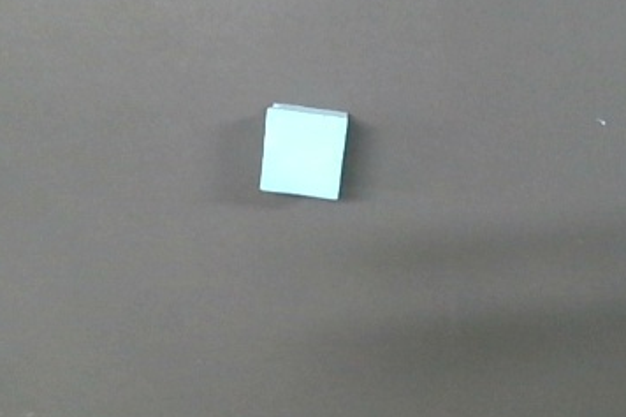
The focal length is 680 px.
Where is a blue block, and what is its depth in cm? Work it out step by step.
Location: (303, 148)
Opposite edges: (297, 193), (308, 108)
Size in the image = √((308 − 297)² + (193 − 108)²) = 86 px
True size ≈ 6.1 cm
Depth = focal length × true size ÷ size in the image = 680 × 6.1 ÷ 86 = 48.2 cm
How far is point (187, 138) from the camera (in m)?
0.544
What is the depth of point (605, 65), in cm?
53.3
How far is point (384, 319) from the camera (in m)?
0.583
